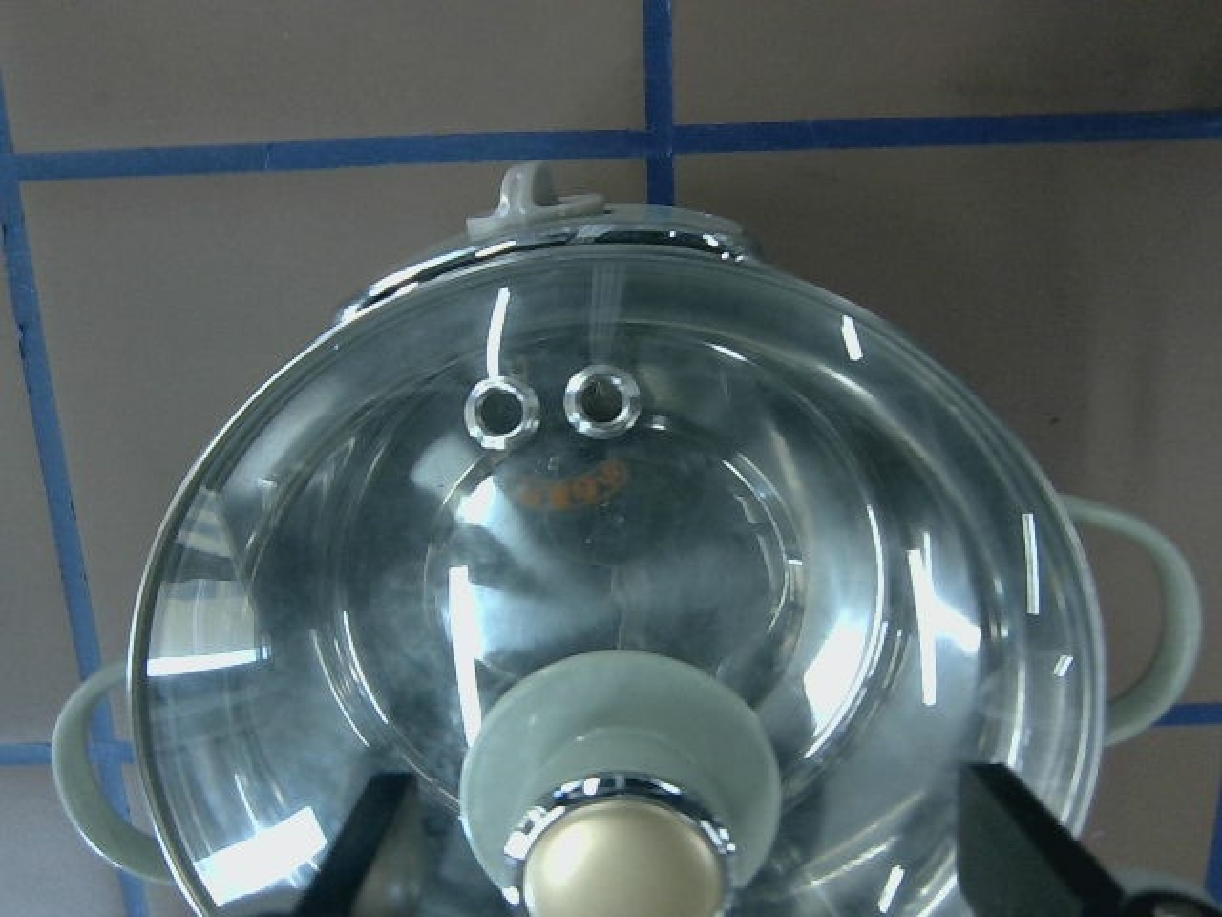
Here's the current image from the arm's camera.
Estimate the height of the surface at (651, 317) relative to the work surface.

about 4.8 in

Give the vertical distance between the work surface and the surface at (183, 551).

about 5.3 in

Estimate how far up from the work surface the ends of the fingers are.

about 7.7 in

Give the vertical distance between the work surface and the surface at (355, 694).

about 4.0 in

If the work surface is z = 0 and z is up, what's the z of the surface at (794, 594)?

about 3.6 in

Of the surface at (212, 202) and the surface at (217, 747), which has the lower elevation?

the surface at (212, 202)

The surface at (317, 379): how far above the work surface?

about 5.2 in

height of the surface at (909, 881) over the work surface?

about 5.1 in

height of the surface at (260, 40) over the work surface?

about 0.0 in

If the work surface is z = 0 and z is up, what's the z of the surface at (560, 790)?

about 7.4 in

